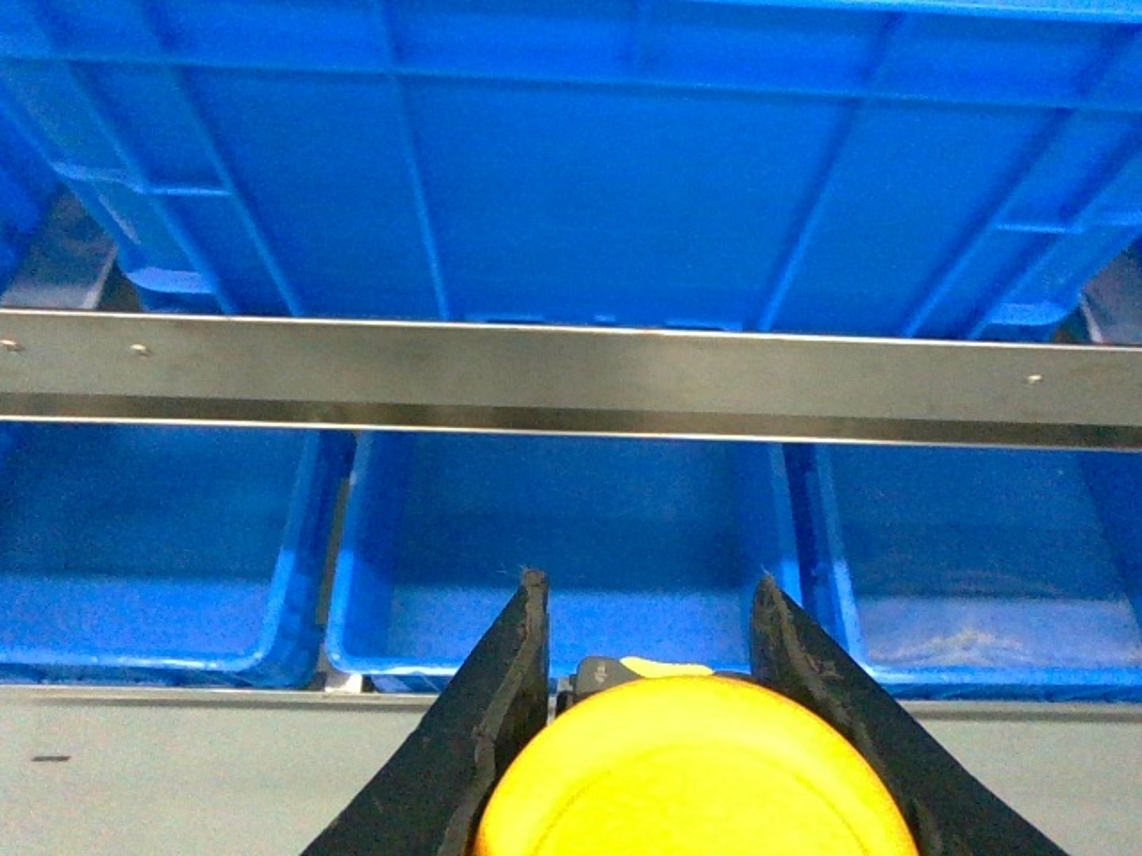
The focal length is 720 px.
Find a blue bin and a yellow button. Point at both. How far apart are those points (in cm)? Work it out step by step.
Blue bin: pixel (425, 507), depth ≈ 82.1 cm
Yellow button: pixel (668, 765), depth ≈ 6.4 cm
Gap across the image ≈ 19.5 cm
Depth gap = 82.1 − 6.4 = 75.7 cm
Straight-line distance = √(gap across the image² + depth gap²) = √(19.5² + 75.7²) = 78.2 cm
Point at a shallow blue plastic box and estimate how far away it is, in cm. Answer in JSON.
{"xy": [976, 575], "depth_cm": 81.0}
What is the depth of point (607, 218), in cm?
24.8
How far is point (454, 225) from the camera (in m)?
0.253
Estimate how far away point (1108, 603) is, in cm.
80.3
